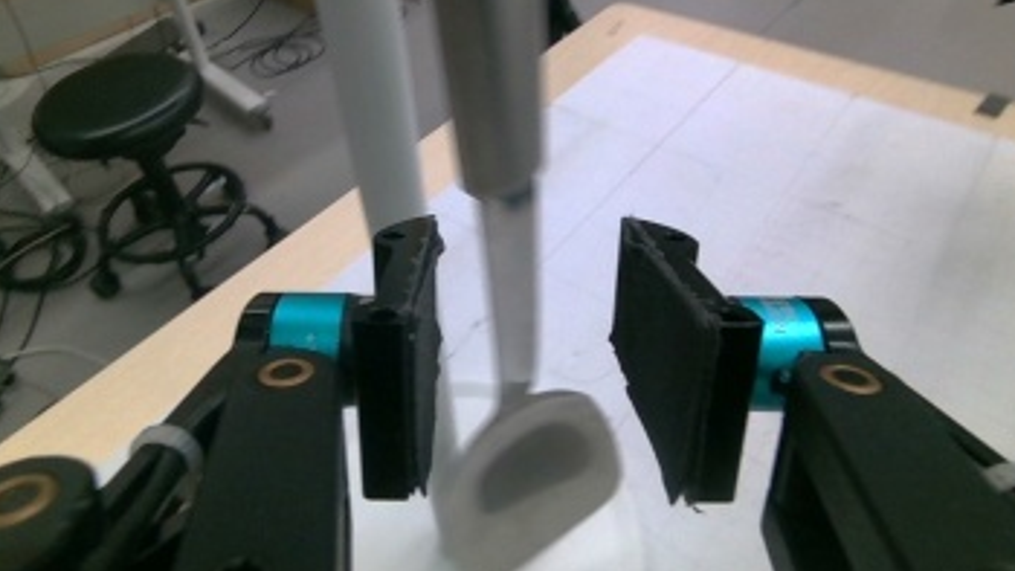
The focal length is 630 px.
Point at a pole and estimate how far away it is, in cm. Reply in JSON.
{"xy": [358, 53], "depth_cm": 14.2}
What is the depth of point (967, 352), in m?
0.43
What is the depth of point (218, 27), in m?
2.33
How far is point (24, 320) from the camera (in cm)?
138.2
